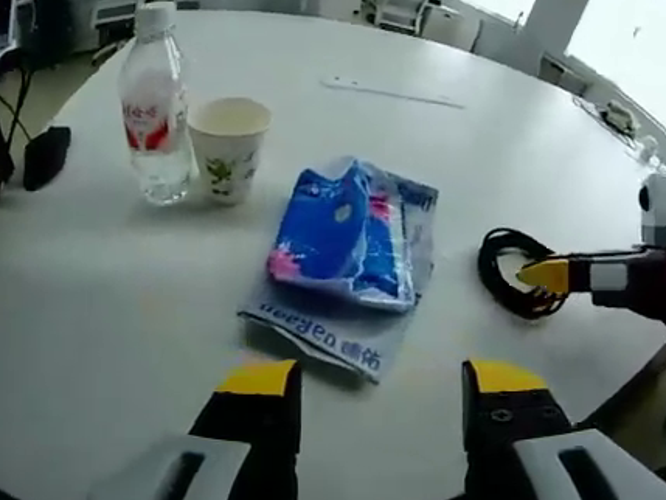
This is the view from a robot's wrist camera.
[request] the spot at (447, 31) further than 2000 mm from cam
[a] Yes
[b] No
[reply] a
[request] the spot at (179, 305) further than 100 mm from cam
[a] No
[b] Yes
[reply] b
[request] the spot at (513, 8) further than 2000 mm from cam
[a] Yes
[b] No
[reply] a
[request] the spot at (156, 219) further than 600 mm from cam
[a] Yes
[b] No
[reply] b
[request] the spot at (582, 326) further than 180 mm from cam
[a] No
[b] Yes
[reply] b
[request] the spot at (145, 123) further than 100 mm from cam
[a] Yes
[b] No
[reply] a
